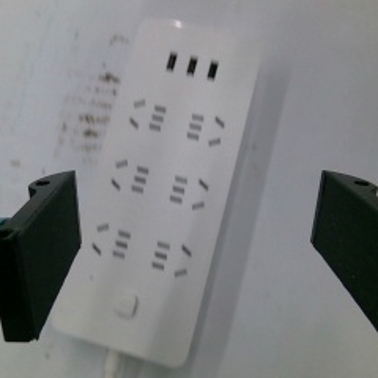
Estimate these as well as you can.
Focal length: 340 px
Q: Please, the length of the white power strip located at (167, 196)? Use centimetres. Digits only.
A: 21.3
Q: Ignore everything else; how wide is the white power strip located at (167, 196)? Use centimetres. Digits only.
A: 8.3
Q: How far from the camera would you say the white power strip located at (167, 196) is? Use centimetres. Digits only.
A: 21.4
